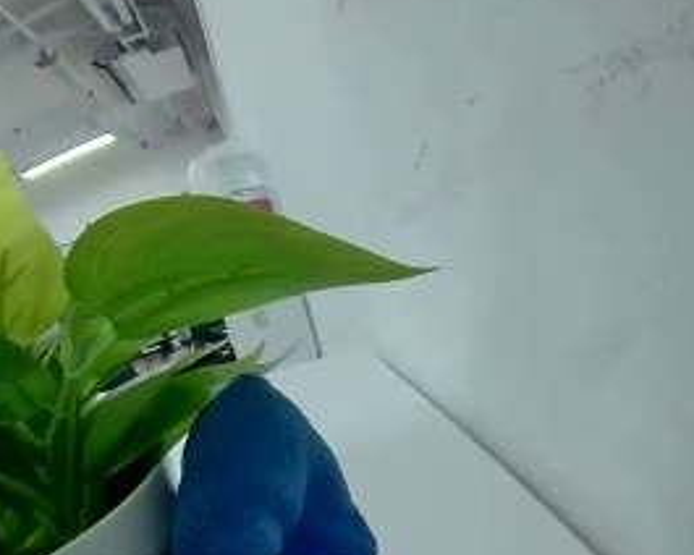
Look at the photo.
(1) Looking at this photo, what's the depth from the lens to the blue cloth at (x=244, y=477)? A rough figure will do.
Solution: 8 centimeters.
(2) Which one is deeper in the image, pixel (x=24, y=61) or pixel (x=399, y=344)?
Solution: Pixel (x=24, y=61).
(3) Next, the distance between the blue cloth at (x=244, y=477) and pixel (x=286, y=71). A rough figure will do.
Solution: 59 centimeters.
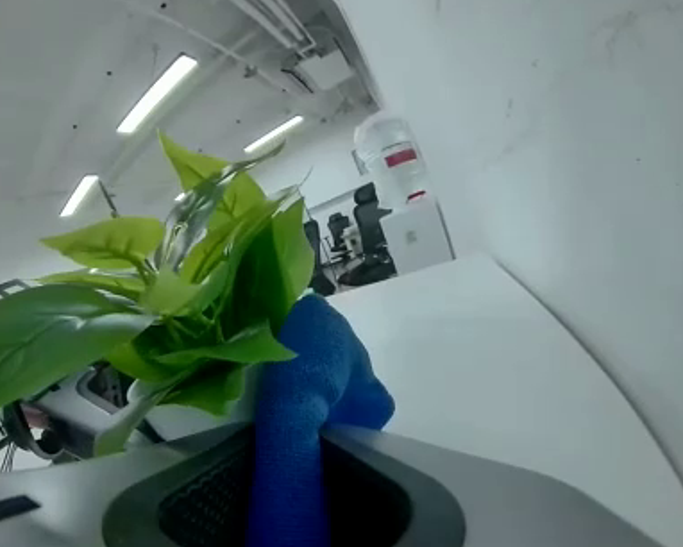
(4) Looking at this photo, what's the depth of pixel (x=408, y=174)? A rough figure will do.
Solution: 128 centimeters.
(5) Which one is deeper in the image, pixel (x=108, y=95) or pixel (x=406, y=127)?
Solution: Pixel (x=108, y=95).
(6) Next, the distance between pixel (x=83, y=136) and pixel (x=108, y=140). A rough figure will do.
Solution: 42 centimeters.
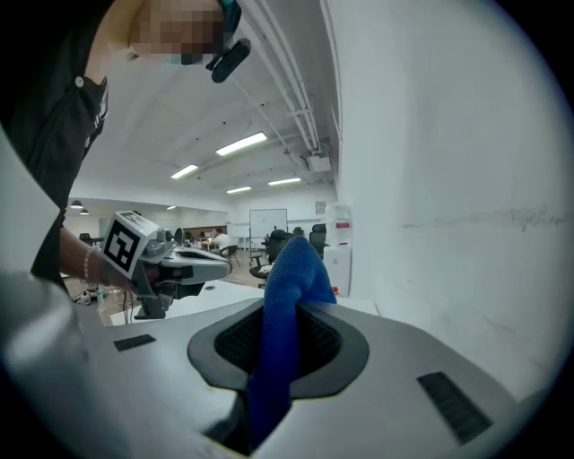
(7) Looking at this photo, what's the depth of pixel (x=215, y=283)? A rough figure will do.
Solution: 71 centimeters.
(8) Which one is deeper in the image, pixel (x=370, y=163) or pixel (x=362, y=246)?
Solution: Pixel (x=362, y=246).
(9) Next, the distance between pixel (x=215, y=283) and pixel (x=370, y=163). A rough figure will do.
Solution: 102 centimeters.
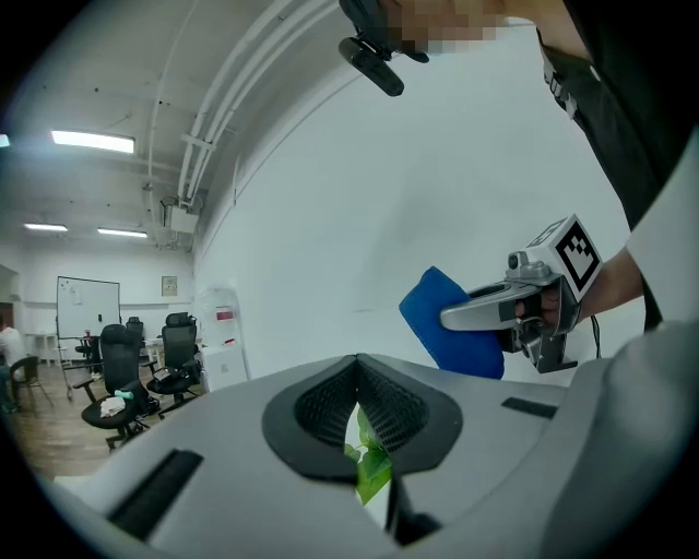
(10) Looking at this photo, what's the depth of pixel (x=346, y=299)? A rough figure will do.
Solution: 52 centimeters.
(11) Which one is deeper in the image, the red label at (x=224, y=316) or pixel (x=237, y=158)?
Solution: Pixel (x=237, y=158).
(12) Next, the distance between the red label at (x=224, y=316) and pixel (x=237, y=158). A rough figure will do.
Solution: 179 centimeters.
